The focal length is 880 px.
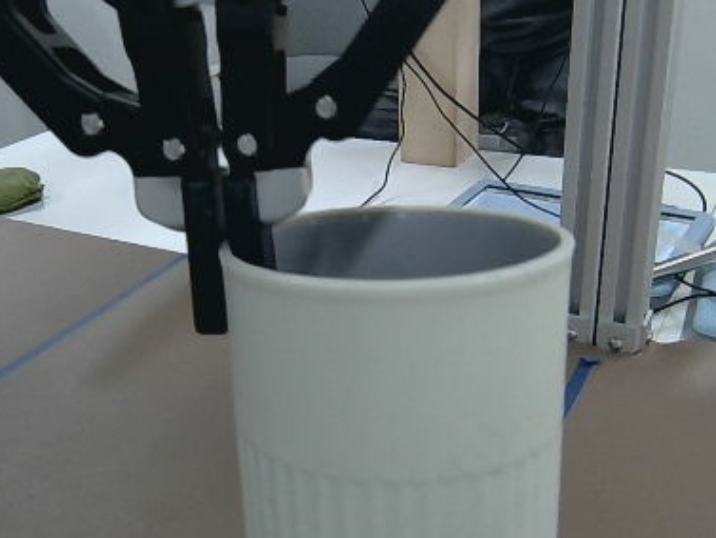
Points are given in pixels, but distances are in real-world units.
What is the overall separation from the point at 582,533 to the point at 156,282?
459mm

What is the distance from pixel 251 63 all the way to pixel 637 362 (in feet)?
1.675

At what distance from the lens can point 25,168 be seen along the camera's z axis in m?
1.361

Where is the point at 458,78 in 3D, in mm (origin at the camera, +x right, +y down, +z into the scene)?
(149, -283, 1326)

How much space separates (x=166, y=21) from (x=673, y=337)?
2.482ft

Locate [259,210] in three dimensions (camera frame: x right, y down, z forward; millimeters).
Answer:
(-24, -14, 210)

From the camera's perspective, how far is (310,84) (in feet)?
0.663

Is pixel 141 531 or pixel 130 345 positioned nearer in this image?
pixel 141 531

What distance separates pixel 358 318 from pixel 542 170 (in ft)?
3.858

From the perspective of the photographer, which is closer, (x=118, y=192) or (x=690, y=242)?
(x=690, y=242)

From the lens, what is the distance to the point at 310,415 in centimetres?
19.1

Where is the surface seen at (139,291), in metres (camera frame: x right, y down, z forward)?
(-0.198, 0.021, 0.783)

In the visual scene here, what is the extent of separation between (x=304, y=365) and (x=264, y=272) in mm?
22

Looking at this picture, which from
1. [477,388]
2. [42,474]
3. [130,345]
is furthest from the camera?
[130,345]

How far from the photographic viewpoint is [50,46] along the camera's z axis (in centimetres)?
20.3

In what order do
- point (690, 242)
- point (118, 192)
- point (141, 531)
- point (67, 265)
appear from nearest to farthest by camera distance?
point (141, 531), point (67, 265), point (690, 242), point (118, 192)

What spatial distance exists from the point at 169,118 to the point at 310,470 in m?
0.087

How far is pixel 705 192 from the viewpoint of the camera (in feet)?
3.972

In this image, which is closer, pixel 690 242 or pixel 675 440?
pixel 675 440

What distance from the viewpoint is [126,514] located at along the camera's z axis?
0.512m

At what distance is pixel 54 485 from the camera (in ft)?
1.765

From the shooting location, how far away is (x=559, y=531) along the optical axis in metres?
0.492

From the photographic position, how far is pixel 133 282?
0.805 metres
